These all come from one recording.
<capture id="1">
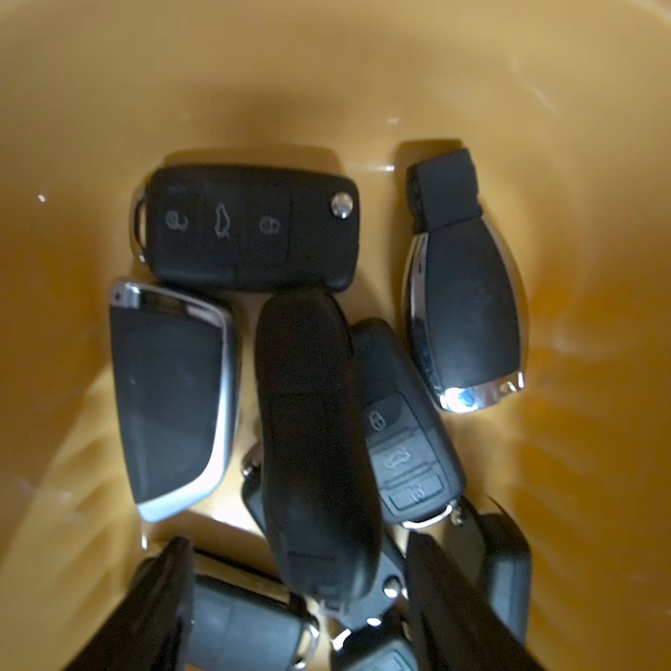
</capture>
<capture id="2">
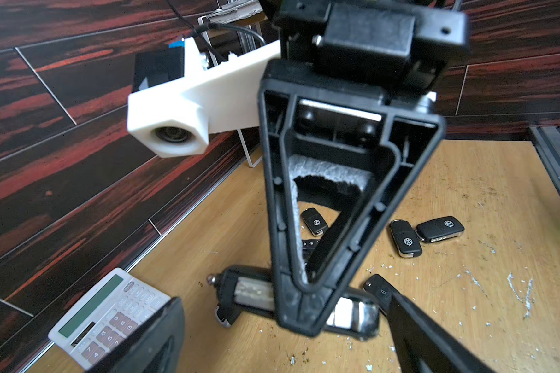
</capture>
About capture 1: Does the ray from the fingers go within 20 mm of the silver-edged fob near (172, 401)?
Nope.

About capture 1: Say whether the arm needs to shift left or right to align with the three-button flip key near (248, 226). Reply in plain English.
left

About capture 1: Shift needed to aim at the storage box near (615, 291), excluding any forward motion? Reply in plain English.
Move 85 mm right and 54 mm up.

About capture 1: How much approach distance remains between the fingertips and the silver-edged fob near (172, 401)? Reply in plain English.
About 35 mm along the axis.

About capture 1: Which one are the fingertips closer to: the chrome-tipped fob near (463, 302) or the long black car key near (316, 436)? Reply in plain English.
The nearer one: the long black car key.

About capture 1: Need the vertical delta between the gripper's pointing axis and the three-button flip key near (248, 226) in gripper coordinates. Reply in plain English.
66 mm up in the wrist view.

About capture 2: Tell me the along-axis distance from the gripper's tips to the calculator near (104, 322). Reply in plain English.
About 150 mm, forward only.

